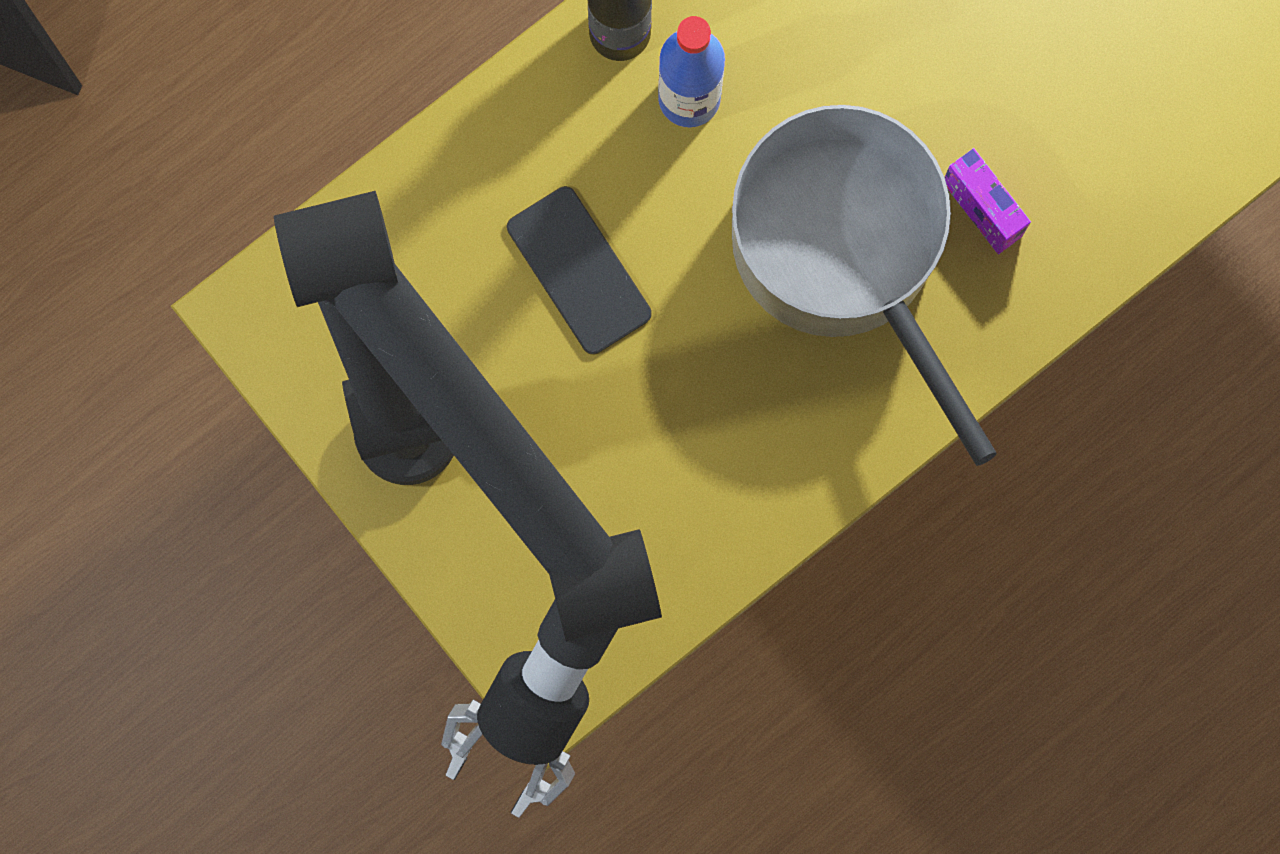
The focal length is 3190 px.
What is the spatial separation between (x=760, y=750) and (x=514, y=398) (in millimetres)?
990

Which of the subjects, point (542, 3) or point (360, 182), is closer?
point (360, 182)

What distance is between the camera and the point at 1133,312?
12.979 feet

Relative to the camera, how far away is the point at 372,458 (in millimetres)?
2976

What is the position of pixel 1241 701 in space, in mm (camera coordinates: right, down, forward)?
(732, 334, 3886)

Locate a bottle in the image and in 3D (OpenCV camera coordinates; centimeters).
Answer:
(691, 74), at (4.7, -32.0, 289.8)

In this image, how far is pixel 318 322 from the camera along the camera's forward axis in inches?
119.29

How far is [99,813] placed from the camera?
3.863 m

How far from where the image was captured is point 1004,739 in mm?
3879

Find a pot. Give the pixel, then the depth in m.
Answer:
(848, 235), 3.039 m

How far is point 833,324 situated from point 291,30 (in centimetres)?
128.5

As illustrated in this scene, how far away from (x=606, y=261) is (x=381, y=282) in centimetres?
60.7

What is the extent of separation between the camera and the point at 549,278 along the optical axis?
302.8 centimetres

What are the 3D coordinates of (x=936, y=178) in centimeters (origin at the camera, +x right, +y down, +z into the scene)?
(27.4, -23.0, 295.3)

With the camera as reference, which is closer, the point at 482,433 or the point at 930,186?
the point at 482,433

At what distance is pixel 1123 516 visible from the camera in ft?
12.857

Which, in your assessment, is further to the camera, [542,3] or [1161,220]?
[542,3]

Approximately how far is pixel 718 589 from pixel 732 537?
5.1 cm

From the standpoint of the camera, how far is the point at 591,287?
3.027 metres
